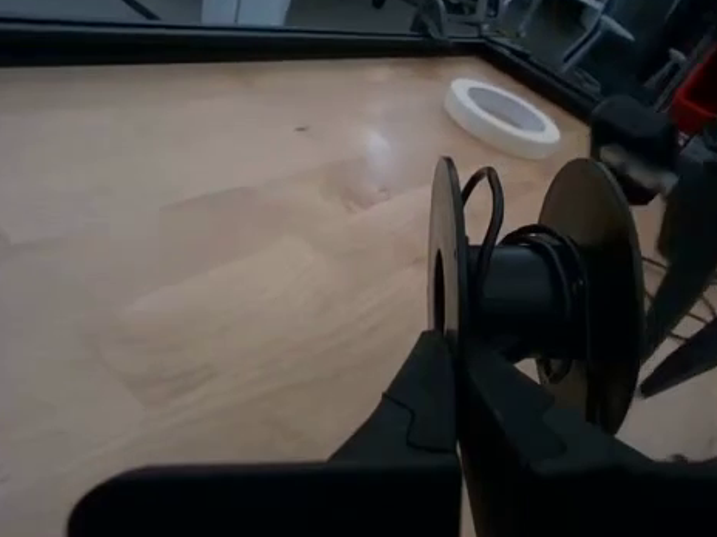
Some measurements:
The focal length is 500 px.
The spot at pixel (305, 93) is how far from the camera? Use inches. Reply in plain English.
The camera is separated from the spot at pixel (305, 93) by 14.9 in.
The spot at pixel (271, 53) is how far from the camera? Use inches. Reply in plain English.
The camera is separated from the spot at pixel (271, 53) by 15.7 in.
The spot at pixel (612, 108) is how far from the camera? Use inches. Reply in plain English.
The camera is separated from the spot at pixel (612, 108) by 8.6 in.
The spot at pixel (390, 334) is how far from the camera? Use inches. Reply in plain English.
The camera is separated from the spot at pixel (390, 334) by 8.7 in.
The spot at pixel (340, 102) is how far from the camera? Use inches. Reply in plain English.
The camera is separated from the spot at pixel (340, 102) by 15.3 in.
